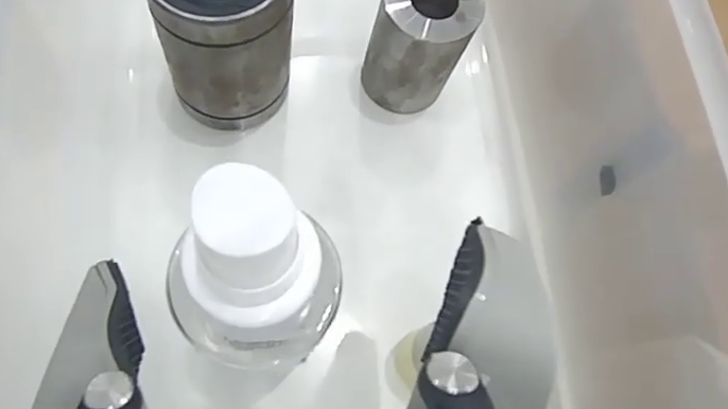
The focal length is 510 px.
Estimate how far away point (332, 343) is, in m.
0.206
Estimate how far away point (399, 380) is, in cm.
20.3
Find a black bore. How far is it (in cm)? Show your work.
Location: (219, 30)
Opposite edges: (151, 14), (293, 14)
Apparent size = 293 - 151 = 142 px
Physical size ≈ 4.7 cm
Depth = focal length × physical size / apparent size = 510 × 4.7 / 142 = 16.9 cm
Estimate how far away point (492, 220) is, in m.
0.220
